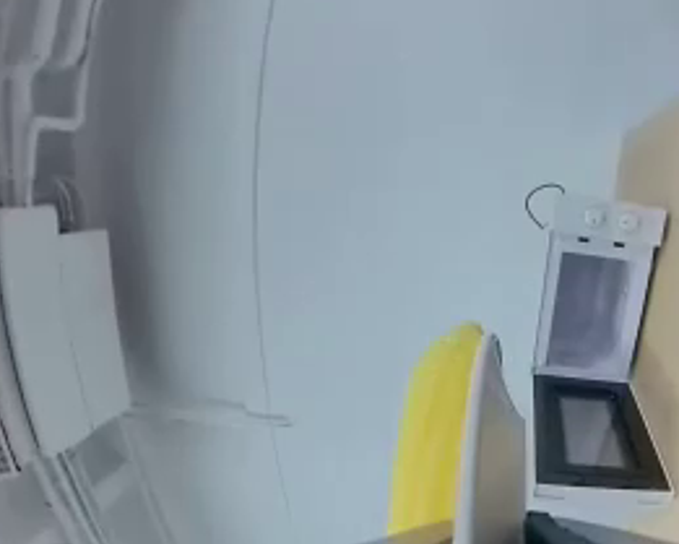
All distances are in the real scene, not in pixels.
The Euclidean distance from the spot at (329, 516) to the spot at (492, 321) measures 1.3 m.
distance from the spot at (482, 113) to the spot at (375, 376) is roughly 1.1 m
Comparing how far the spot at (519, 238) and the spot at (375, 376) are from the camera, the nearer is the spot at (519, 238).
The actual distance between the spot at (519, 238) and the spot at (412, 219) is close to 0.4 m.
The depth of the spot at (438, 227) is 1.4 m.
